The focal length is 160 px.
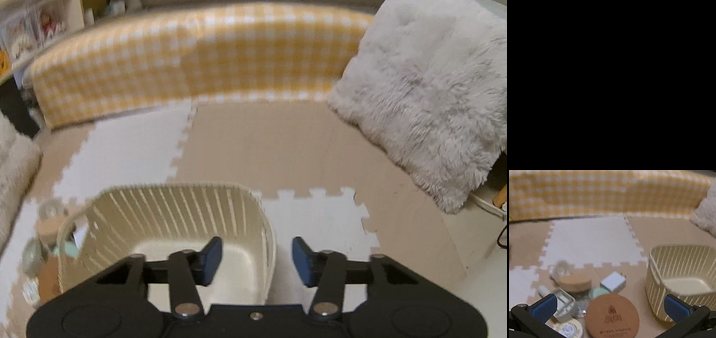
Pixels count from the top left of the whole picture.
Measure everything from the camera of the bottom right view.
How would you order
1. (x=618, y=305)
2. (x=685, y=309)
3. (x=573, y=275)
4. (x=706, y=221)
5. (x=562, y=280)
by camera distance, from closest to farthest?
(x=685, y=309) < (x=618, y=305) < (x=562, y=280) < (x=573, y=275) < (x=706, y=221)

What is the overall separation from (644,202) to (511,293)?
559 mm

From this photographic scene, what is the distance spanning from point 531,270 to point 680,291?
0.363 meters

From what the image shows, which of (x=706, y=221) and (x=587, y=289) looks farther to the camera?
(x=706, y=221)

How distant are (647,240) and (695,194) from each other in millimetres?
345

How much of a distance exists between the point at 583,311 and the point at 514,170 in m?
0.548

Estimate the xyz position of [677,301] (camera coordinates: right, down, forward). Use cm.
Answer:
(5.0, 3.7, 11.3)

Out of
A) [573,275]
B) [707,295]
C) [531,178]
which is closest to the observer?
[707,295]

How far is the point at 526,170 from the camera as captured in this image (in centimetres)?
46.7

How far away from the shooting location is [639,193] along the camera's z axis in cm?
58.1

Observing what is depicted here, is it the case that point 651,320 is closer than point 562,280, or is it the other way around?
point 651,320

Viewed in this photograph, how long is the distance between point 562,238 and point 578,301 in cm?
25.7

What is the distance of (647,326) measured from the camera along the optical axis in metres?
0.274

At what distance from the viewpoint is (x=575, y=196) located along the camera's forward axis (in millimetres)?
561

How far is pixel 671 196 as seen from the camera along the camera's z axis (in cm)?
60.7

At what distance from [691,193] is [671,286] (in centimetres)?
46.9

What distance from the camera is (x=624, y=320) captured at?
0.856ft

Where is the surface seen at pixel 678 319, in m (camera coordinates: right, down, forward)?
(0.049, 0.048, 0.107)

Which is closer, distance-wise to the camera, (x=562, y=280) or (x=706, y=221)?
(x=562, y=280)

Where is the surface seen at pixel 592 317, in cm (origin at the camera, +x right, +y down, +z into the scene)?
(-3.3, 10.5, 25.1)

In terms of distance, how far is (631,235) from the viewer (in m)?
0.536

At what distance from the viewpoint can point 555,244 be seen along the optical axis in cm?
47.3

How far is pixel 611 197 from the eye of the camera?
1.919 ft
